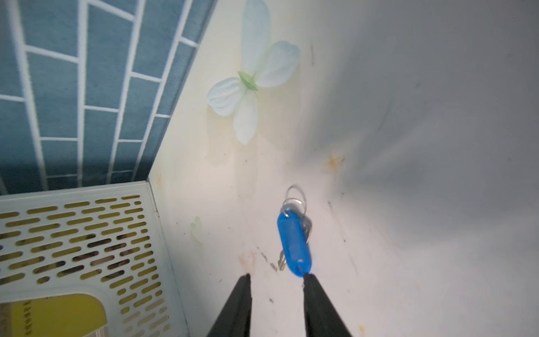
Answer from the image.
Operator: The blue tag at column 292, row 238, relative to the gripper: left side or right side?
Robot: right
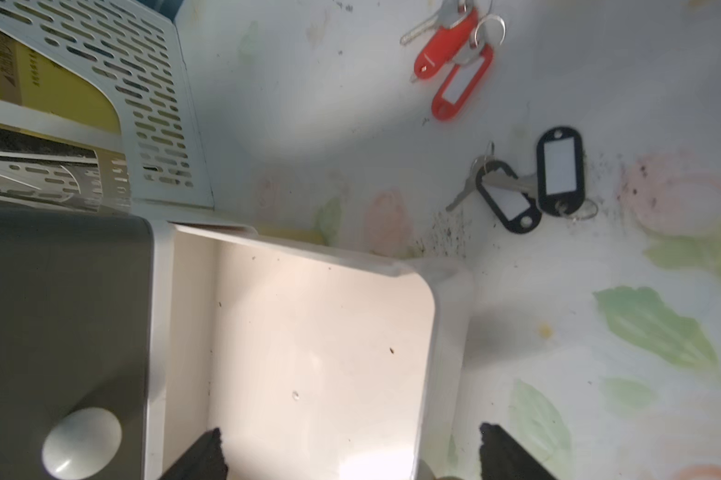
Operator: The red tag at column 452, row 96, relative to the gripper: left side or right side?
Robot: right
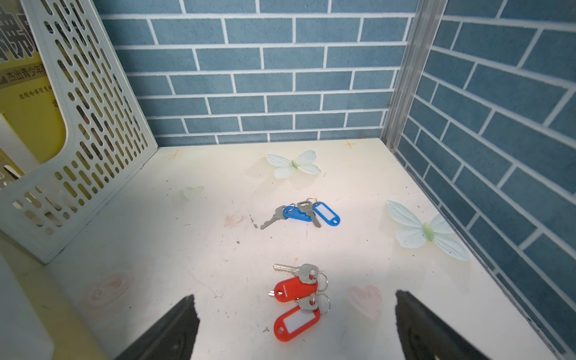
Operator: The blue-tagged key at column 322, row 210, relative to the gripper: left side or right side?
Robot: right
